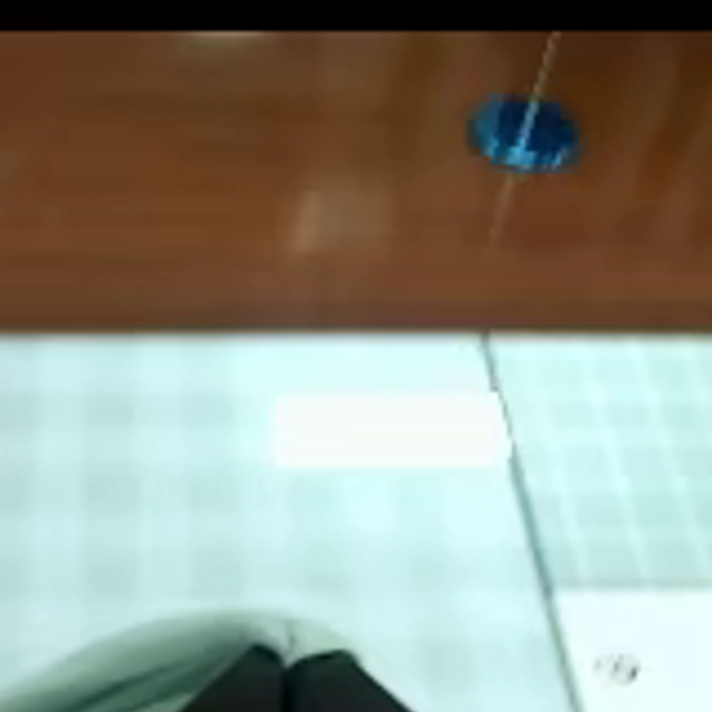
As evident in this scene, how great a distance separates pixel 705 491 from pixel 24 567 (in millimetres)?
457

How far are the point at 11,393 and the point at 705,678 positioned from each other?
1.584ft

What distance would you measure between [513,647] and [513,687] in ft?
0.085

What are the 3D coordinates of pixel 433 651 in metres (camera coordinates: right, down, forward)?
(0.047, 0.178, 0.605)

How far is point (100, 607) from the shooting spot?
0.594 meters

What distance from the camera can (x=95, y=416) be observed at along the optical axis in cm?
68.2

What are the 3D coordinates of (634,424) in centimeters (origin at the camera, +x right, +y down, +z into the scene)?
(19.8, 5.0, 74.5)

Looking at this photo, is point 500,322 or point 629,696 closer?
point 629,696

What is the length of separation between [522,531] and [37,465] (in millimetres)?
321

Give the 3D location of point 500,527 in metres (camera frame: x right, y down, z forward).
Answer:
(0.095, 0.113, 0.671)

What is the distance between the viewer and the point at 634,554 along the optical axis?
0.671 meters

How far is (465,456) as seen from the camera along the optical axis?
0.705 metres

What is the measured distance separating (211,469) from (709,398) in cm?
37.3

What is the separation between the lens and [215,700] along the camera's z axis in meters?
0.150

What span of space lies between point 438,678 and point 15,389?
0.342 metres

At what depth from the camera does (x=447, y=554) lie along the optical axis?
2.137 feet

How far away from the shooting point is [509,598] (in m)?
0.637

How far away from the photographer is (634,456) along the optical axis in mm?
726

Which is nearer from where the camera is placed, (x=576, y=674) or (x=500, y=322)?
(x=576, y=674)

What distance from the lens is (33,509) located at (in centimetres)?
62.9
